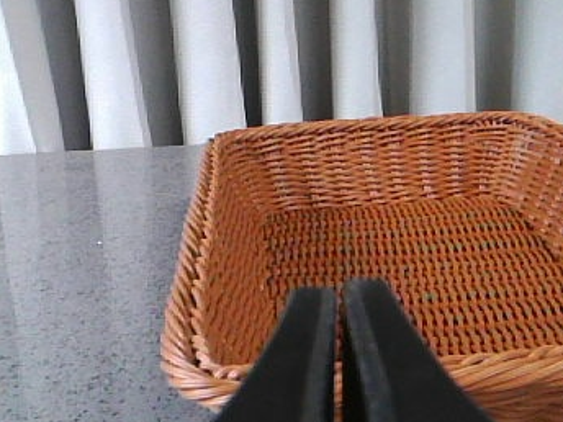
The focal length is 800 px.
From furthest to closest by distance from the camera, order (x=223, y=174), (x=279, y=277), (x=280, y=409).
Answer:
(x=223, y=174), (x=279, y=277), (x=280, y=409)

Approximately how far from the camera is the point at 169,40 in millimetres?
764

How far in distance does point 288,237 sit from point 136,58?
30.6 centimetres

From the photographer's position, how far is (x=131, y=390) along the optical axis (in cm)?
38.2

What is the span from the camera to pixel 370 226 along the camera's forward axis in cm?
51.7

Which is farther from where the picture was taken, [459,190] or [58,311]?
[459,190]

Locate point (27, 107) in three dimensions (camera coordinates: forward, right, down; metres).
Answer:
(0.741, -0.227, -0.094)

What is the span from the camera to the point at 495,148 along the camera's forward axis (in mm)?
557

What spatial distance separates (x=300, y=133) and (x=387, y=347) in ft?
1.52

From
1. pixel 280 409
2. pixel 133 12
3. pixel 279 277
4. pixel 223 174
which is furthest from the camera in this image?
pixel 133 12

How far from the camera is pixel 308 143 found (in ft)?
1.82

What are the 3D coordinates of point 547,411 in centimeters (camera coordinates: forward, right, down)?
(27.0, 8.9, 6.7)

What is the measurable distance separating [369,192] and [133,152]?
0.893 ft

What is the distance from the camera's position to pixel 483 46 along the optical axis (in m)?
0.74

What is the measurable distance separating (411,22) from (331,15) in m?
0.07

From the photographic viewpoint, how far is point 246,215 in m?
0.50

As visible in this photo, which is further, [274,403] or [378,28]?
[378,28]

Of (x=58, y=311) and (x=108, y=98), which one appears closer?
(x=58, y=311)

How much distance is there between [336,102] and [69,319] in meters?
0.38

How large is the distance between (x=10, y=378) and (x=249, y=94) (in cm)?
42.9

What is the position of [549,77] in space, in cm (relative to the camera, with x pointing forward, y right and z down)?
(73.4, 25.2, -12.5)

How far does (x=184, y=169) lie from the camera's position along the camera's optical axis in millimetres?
690

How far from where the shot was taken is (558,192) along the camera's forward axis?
19.04 inches
